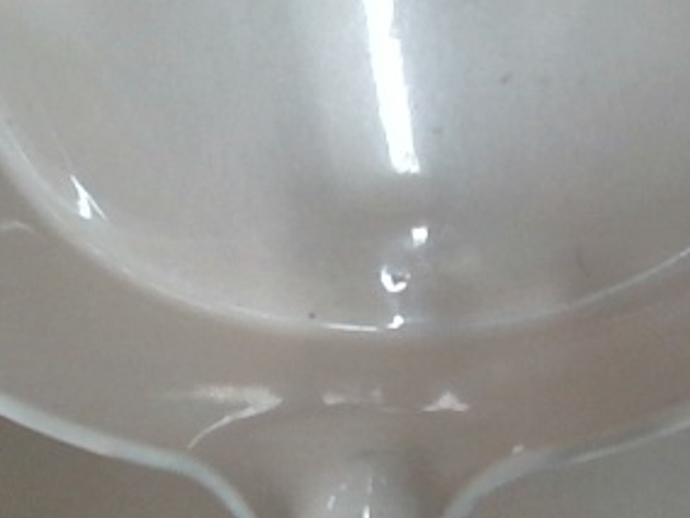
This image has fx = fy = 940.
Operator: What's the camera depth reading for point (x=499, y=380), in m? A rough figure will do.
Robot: 0.19 m
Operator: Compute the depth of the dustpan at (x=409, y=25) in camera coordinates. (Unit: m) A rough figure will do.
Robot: 0.21 m
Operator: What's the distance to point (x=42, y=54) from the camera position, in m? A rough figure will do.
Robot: 0.22 m
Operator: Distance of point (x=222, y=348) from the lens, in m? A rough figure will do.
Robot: 0.20 m
